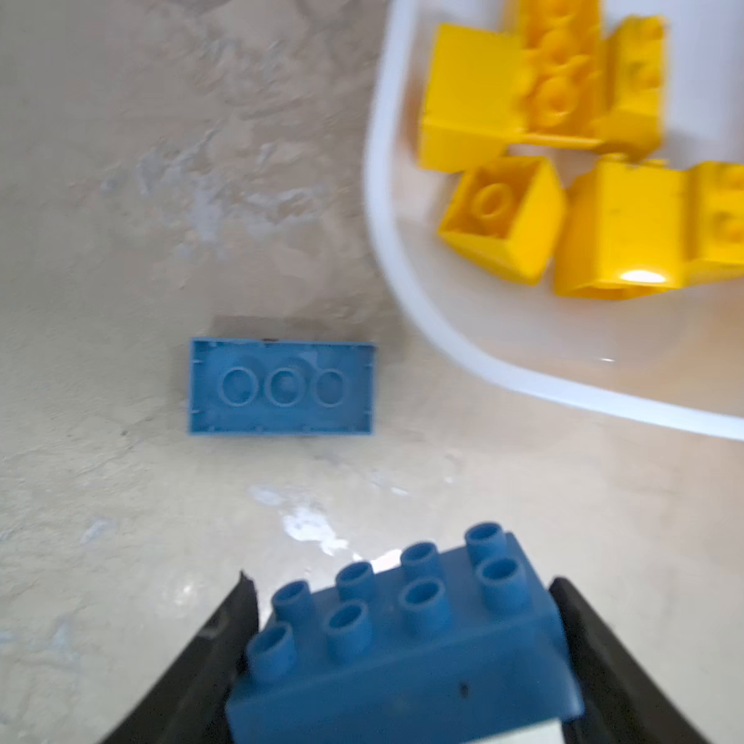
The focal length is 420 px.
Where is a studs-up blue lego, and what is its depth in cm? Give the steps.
Location: (420, 655)
Edge pixels: (226, 703), (558, 612)
Apparent size = sqrt((558 - 226)^2 + (703 - 612)^2) = 344 px
Real size: about 6.1 cm
Distance = focal length * real size / apparent size = 420 * 6.1 / 344 = 7.4 cm
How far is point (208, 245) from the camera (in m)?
0.153
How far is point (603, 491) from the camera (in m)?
0.173
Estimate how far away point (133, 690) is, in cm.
14.9
